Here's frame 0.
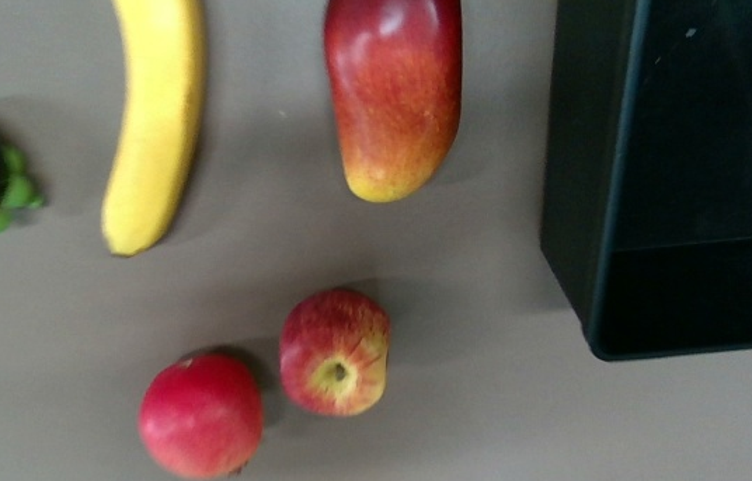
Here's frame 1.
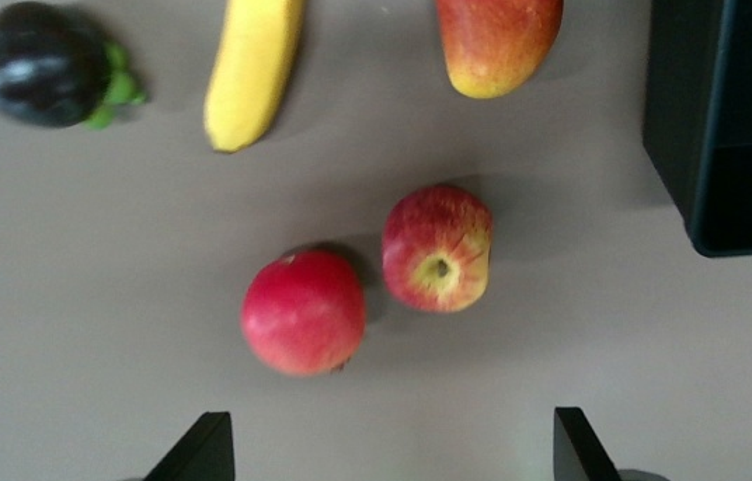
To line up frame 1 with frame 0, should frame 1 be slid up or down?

down

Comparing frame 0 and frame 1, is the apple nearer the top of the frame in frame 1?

yes

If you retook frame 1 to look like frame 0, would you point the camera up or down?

up

